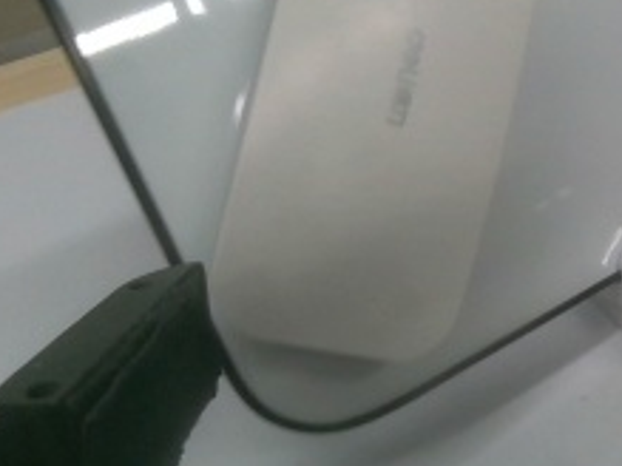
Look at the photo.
what depth is point x=504, y=419 at
=> Around 19.2 cm.
From this vantage point, how far off is point x=359, y=285?
=> Around 14.7 cm.
Guess how far point x=362, y=126 is from the lens.
=> Around 14.7 cm.
Tell me the distance from the camera to point x=305, y=103.
=> Around 14.7 cm.
Can you tell how far point x=353, y=373 is from the camera?
=> Around 17.0 cm.
Range to point x=541, y=166?
=> Around 18.2 cm.
Calculate the distance from point x=353, y=373 to point x=117, y=58.
=> Around 10.0 cm.
If you stretched a string from point x=305, y=103 straight to point x=362, y=126, how long would it be?
=> Around 1.4 cm.
